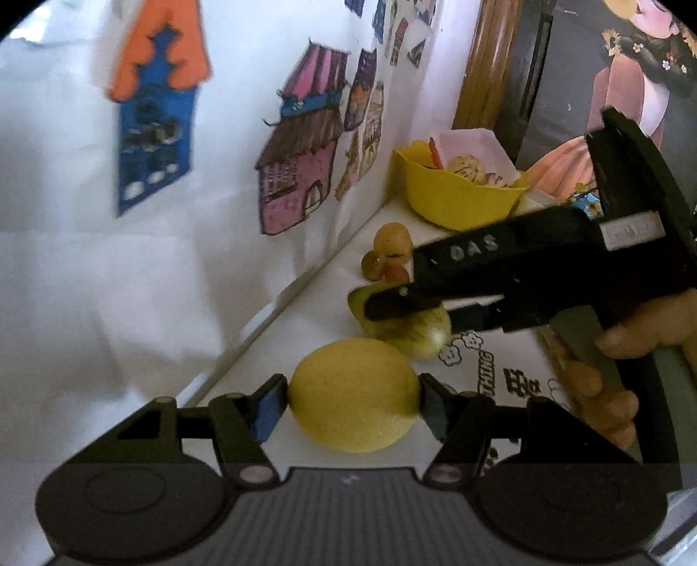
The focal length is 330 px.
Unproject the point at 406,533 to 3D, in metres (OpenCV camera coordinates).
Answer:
(0.009, 0.037, 0.042)

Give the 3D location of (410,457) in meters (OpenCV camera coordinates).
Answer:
(0.034, 0.089, 0.167)

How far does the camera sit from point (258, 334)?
0.729ft

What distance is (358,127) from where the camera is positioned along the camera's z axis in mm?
219

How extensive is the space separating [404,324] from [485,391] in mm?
88

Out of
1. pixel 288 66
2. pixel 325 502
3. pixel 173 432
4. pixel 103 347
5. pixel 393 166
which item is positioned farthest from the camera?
pixel 393 166

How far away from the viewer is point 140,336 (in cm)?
10.4

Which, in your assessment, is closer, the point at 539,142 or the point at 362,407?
the point at 362,407

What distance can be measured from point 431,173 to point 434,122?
212mm

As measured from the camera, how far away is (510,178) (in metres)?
0.438

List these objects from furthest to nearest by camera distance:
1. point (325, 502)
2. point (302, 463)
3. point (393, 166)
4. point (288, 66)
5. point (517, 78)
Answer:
point (517, 78) → point (393, 166) → point (302, 463) → point (288, 66) → point (325, 502)

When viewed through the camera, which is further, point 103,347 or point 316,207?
point 316,207

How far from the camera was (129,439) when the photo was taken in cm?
6.9

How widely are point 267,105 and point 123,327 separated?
0.111 m

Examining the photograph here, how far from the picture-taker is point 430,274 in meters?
0.142

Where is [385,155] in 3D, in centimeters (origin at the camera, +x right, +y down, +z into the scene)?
(4.6, -19.6, 39.7)

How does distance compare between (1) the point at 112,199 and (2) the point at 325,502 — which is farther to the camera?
(1) the point at 112,199

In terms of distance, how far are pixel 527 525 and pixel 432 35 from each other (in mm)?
612

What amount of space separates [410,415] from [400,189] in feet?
1.703

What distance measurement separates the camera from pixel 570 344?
133 mm

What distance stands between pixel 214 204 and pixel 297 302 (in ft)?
0.466

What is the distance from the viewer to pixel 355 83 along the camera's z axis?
174 mm

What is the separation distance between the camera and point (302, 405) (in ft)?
0.411
